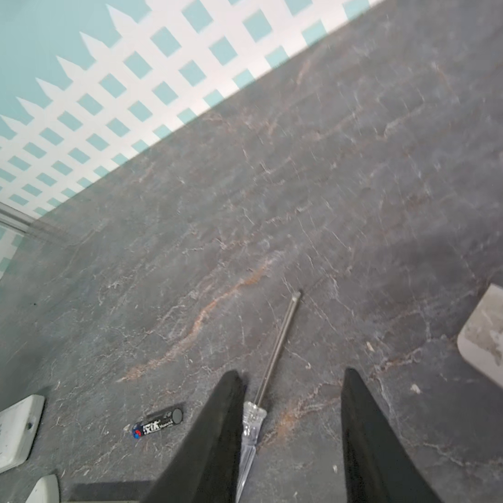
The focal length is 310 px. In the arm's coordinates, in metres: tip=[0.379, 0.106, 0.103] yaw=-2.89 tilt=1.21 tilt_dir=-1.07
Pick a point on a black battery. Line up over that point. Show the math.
Black battery: pixel (159, 425)
Where the gripper would land: (387, 423)
Gap right in the image ≈ -0.166 m
Gap up in the image ≈ 0.008 m
Image right, in the arm's axes = (cos(yaw), sin(yaw)) = (cos(-2.89), sin(-2.89)) = (-0.969, -0.249)
Image up, in the arm's axes = (-sin(yaw), cos(yaw)) = (0.249, -0.969)
Move = gap right × image right + gap up × image up = -0.166 × (-0.969, -0.249) + 0.008 × (0.249, -0.969) = (0.163, 0.034) m
Goal = tip + move = (0.379, 0.106) + (0.163, 0.034) = (0.542, 0.140) m
Length of the move = √(0.163² + 0.034²) = 0.167 m
Lined up already (within 0.02 m)? 0.167 ≥ 0.02, so no
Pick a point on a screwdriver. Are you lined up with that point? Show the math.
Screwdriver: pixel (282, 333)
Where the gripper would land: (387, 423)
Gap right in the image ≈ -0.062 m
Gap up in the image ≈ 0.052 m
Image right, in the arm's axes = (cos(yaw), sin(yaw)) = (cos(-2.89), sin(-2.89)) = (-0.969, -0.249)
Image up, in the arm's axes = (-sin(yaw), cos(yaw)) = (0.249, -0.969)
Move = gap right × image right + gap up × image up = -0.062 × (-0.969, -0.249) + 0.052 × (0.249, -0.969) = (0.073, -0.035) m
Goal = tip + move = (0.379, 0.106) + (0.073, -0.035) = (0.452, 0.071) m
Length of the move = √(0.073² + (-0.035)²) = 0.081 m
Lined up (within 0.02 m)? 0.081 ≥ 0.02, so no
